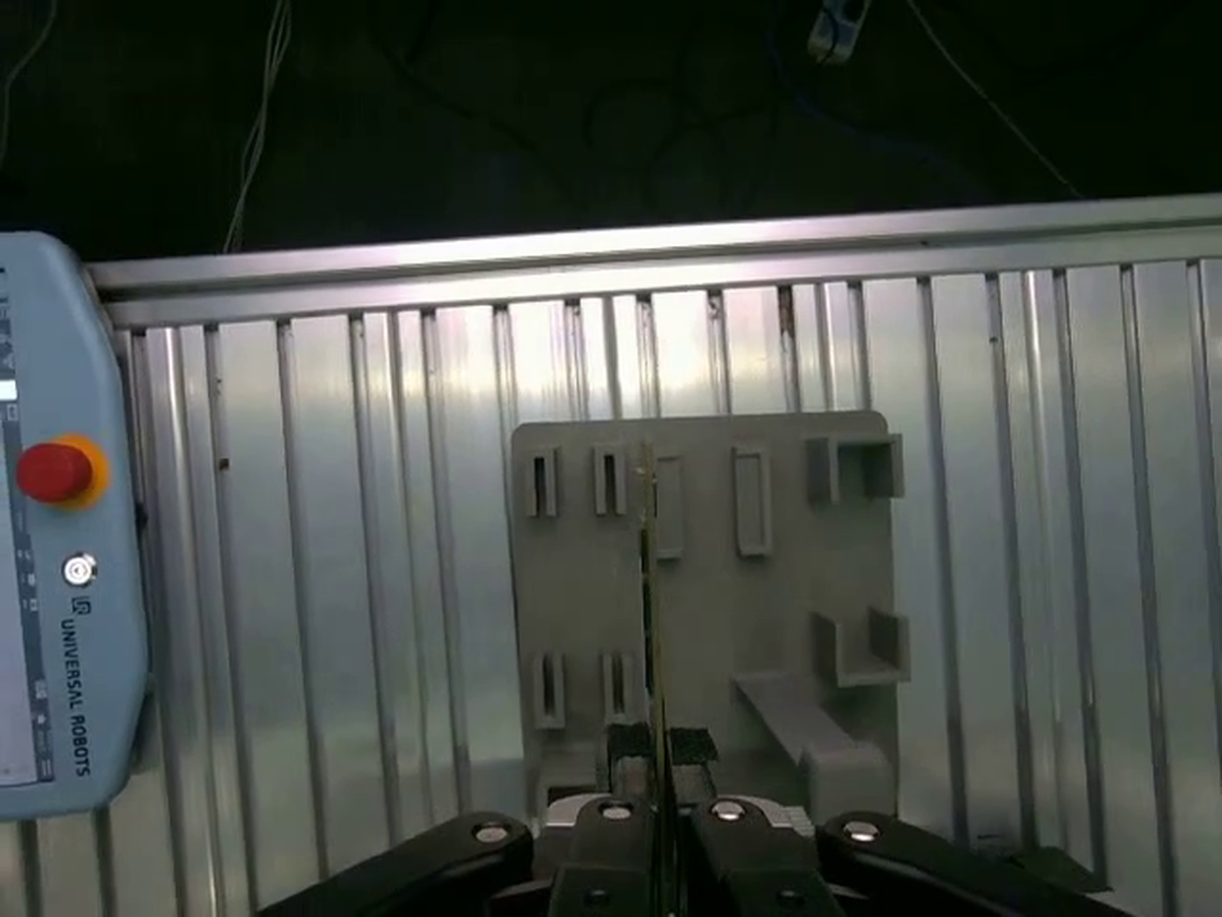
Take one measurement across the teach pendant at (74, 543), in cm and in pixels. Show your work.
Actual size ≈ 28.2 cm
Edge pixels: (74, 256), (74, 812)
Size in the image = 812 − 256 = 556 px
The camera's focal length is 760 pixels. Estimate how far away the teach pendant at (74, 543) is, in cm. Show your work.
Distance = focal length × actual size ÷ size in the image = 760 × 28.2 ÷ 556 = 38.5 cm
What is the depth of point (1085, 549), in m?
0.428
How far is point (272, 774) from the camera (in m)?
0.414
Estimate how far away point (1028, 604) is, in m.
0.427
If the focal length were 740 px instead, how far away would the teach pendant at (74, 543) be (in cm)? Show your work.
Distance = focal length × actual size ÷ size in the image = 740 × 28.2 ÷ 556 = 37.5 cm
